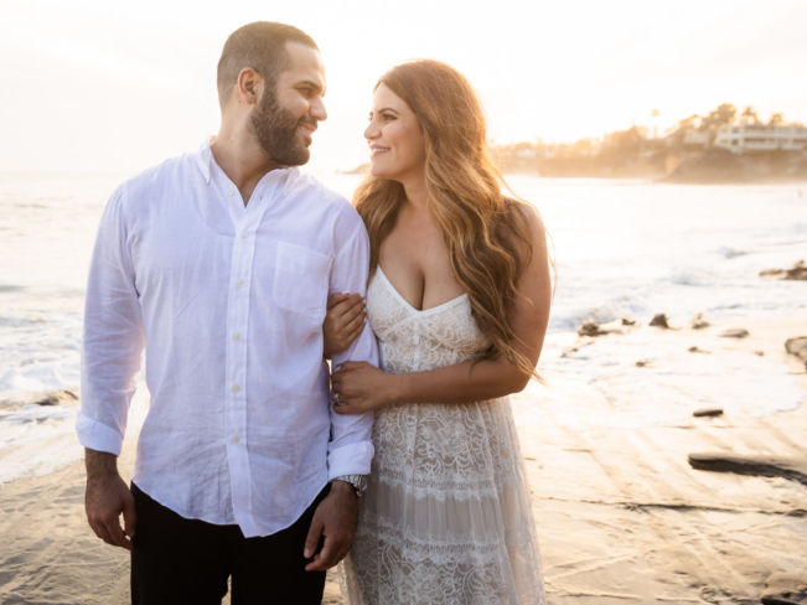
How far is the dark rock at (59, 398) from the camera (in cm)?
668.0
